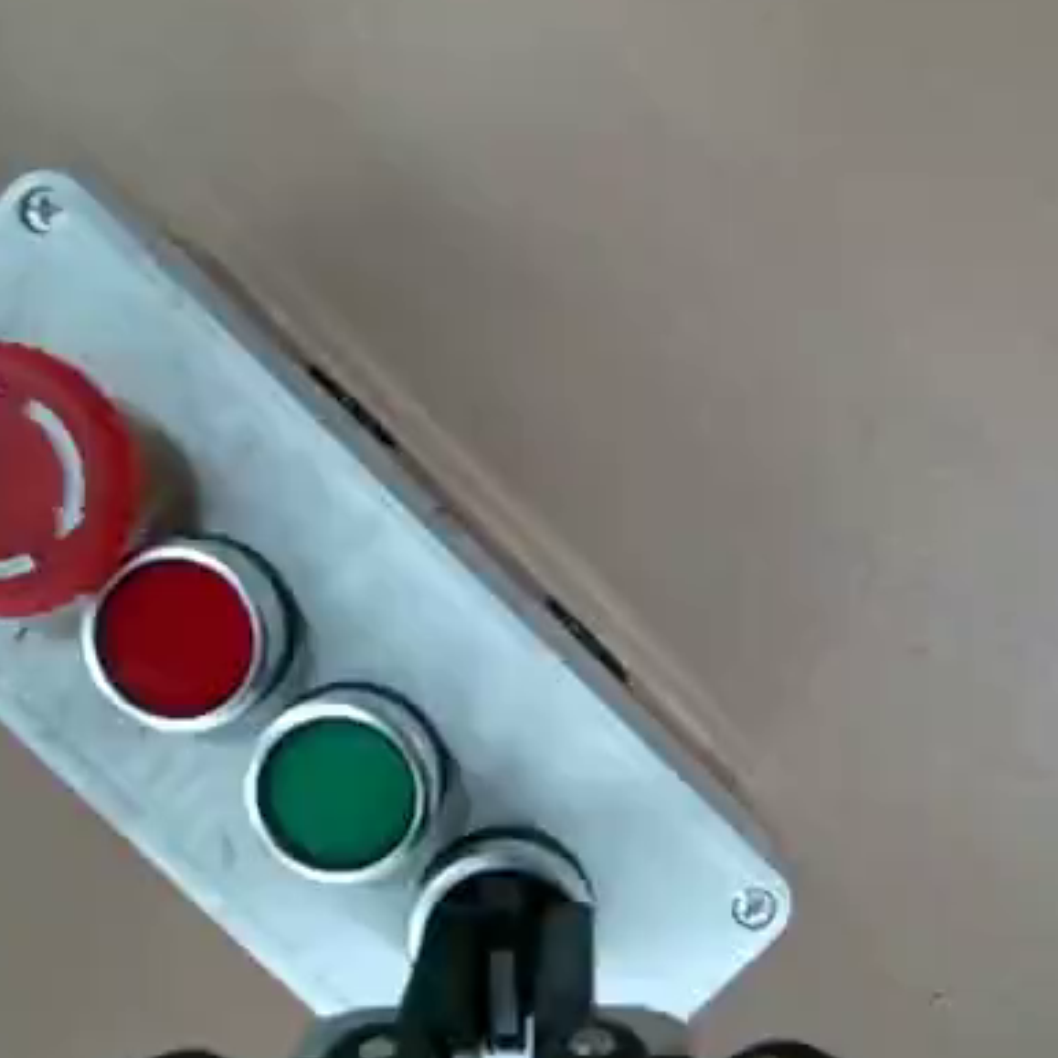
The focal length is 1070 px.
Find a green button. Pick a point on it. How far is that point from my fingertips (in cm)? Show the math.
Where the fingertips would meet: at (523, 949), depth ≈ 15.6 cm
Green button: at (338, 793), depth ≈ 15.7 cm
Ahead = object depth − fingertip depth = 15.7 − 15.6 = 0.1 cm
Right of the fingertips ≈ -2.8 cm
Down from the fingertips ≈ -2.3 cm
Total distance = √(ahead² + right² + down²) = √(0.1² + (-2.8)² + (-2.3)²) = 3.6 cm
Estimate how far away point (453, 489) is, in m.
0.229
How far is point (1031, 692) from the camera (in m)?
0.231
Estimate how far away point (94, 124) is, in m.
0.221
